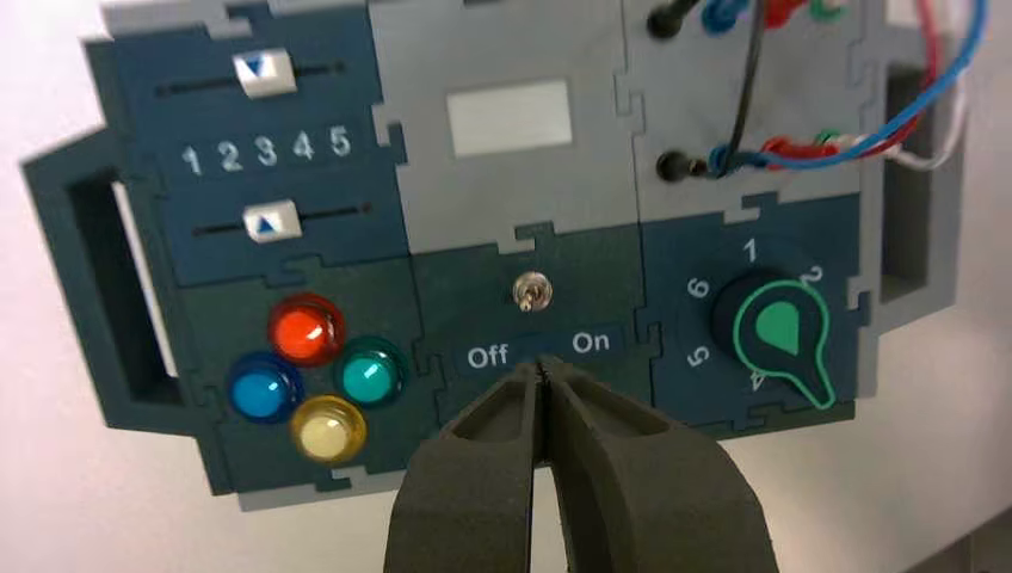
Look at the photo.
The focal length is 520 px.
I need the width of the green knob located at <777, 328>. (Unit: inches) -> 2.0 inches
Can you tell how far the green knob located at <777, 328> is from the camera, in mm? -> 218 millimeters
